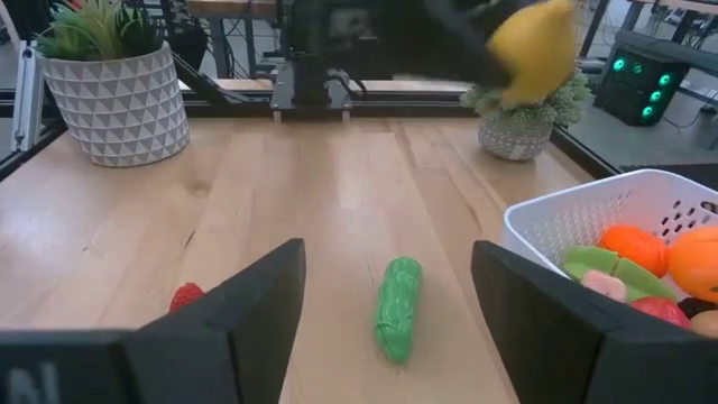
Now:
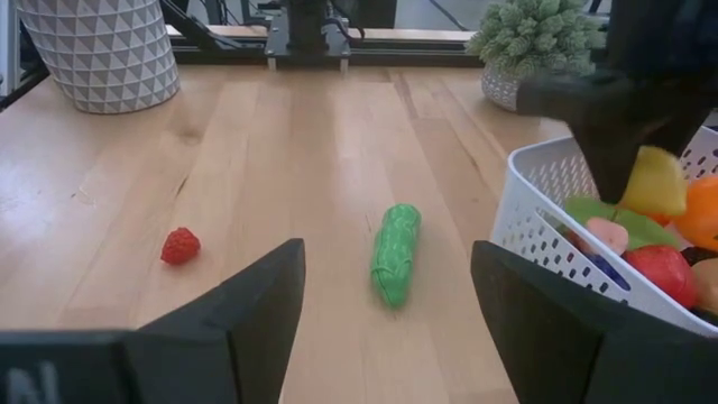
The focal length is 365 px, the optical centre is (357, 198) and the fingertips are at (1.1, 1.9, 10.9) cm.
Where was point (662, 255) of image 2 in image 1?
[660, 307]
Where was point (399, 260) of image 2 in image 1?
[402, 315]
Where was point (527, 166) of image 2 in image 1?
[523, 220]
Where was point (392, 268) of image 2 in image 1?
[395, 323]
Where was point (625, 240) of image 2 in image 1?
[622, 293]
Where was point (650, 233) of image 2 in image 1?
[647, 286]
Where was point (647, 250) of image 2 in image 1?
[644, 302]
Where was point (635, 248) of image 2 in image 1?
[633, 300]
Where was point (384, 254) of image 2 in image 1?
[386, 308]
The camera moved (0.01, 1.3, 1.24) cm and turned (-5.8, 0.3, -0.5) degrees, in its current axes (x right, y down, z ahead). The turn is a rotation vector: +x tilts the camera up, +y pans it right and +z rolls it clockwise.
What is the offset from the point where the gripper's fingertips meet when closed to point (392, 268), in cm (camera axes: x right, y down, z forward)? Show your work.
Same point in image 1: (395, 323)
Lens distortion: small
Corrected for the turn = (395, 323) rotated by (5.8, -0.3, 0.5) degrees = (391, 283)
Parallax in y = 283 − 268 = 15 px
Pixels from centre = 283 − 198 = 85 px
Depth = (focal length × move down − pixels from centre × move ahead) ÷ parallax = (365 × 1.3 − 85 × 1.24) ÷ 15 = (474.5 − 105.4) ÷ 15 = 369.1 ÷ 15 = 24.6 cm
Right of the camera = (x − centre x) × depth ÷ focal length = (392 − 357) × 24.6 ÷ 365 = 2.4 cm
Down from the camera = (y − centre y) × depth ÷ focal length = (268 − 198) × 24.6 ÷ 365 = 4.7 cm
From the fingertips = (right, down, depth) − fingertips = (2.4, 4.7, 24.6) − (1.1, 1.9, 10.9) = (1.3, 2.8, 13.7) cm
Would closing now pinch that exact spot? no
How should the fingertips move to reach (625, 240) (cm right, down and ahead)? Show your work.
Same point in image 1: (622, 293)
Lens distortion: small
Corrected for the turn = (622, 293) rotated by (5.8, -0.3, 0.5) degrees = (613, 256)
Parallax in y = 256 − 240 = 16 px
Pixels from centre = 256 − 198 = 58 px
Depth = (focal length × move down − pixels from centre × move ahead) ÷ parallax = (365 × 1.3 − 58 × 1.24) ÷ 16 = (474.5 − 71.92) ÷ 16 = 402.58 ÷ 16 = 25.2 cm
Right of the camera ≈ 18.7 cm
Down from the camera ≈ 2.9 cm
From the fingertips = (right, down, depth) − fingertips = (18.7, 2.9, 25.2) − (1.1, 1.9, 10.9) = (17.6, 1.0, 14.3) cm
Would closing now pinch that exact spot? no
